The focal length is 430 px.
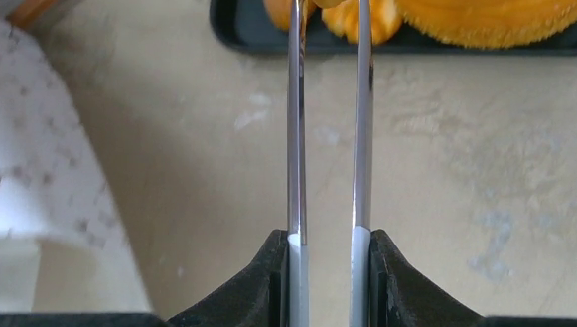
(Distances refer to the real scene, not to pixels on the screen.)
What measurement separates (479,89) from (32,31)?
1.483 feet

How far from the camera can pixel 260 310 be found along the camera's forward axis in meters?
0.080

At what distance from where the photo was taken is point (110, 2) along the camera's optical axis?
18.26 inches

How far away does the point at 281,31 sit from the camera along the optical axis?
0.407 meters

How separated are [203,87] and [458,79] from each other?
0.765ft

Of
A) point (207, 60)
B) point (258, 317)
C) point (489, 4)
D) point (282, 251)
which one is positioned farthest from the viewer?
point (207, 60)

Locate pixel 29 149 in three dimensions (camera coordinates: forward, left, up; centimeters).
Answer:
(32.9, 18.5, 0.9)

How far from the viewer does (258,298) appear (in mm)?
85

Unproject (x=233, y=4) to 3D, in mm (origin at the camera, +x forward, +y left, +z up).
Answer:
(422, 50, 149)

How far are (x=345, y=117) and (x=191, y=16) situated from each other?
0.185m

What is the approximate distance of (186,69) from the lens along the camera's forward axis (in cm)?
42.9

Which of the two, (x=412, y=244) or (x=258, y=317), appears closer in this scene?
(x=258, y=317)

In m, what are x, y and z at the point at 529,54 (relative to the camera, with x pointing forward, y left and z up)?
(0.330, -0.194, 0.088)

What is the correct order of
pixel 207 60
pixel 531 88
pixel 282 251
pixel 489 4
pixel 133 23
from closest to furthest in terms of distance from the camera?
pixel 282 251 < pixel 489 4 < pixel 531 88 < pixel 207 60 < pixel 133 23

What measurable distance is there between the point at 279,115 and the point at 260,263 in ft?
0.971

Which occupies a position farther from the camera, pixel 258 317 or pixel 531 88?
pixel 531 88

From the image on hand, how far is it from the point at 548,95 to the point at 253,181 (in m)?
0.262

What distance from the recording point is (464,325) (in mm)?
66

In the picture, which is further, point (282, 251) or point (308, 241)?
point (308, 241)

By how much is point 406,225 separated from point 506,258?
8.5cm

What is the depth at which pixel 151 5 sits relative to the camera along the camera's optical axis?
1.478ft

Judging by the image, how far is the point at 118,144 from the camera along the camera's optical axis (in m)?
0.436

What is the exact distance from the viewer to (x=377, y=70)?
0.378 metres
